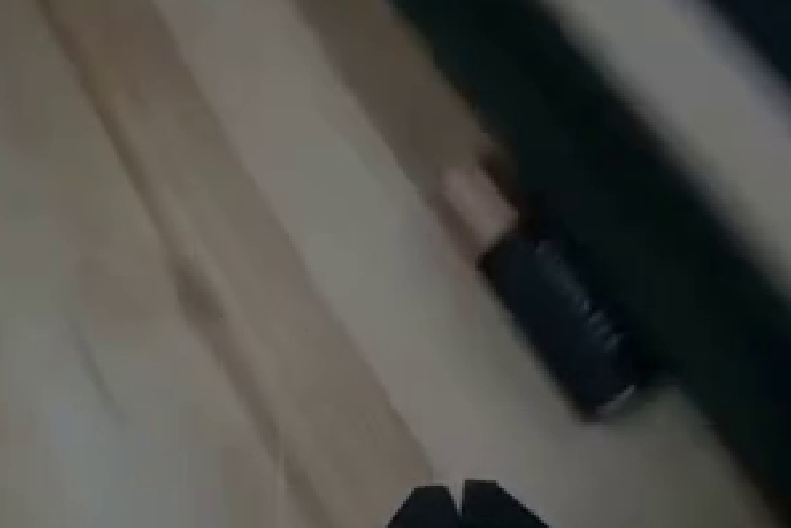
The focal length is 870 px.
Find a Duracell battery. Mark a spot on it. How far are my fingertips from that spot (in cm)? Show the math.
Where the fingertips would meet: pixel (439, 521), depth ≈ 10.9 cm
Duracell battery: pixel (574, 332), depth ≈ 14.0 cm
Forward = object depth − fingertip depth = 14.0 − 10.9 = 3.1 cm
Right of the fingertips ≈ 2.5 cm
Down from the fingertips ≈ -2.5 cm
Distance = √(forward² + right² + down²) = √(3.1² + 2.5² + (-2.5)²) = 4.7 cm
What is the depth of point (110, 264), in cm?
18.9
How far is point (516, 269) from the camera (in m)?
0.146
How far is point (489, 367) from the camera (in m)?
0.153
